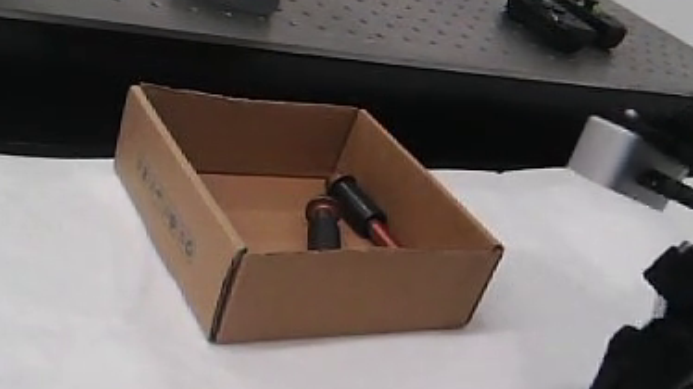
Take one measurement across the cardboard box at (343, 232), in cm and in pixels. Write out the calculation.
Actual size ≈ 18.4 cm
Endpoints: (137, 209), (503, 250)
Size in pixels = √((503 − 137)² + (250 − 209)²) = 368 px
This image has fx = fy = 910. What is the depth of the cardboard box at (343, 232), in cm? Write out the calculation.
Depth = focal length × actual size ÷ size in pixels = 910 × 18.4 ÷ 368 = 45.5 cm
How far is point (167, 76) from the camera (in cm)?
55.9
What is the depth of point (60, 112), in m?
0.539
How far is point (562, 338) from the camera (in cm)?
49.7
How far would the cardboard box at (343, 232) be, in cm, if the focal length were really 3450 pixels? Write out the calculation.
Depth = focal length × actual size ÷ size in pixels = 3450 × 18.4 ÷ 368 = 172.5 cm
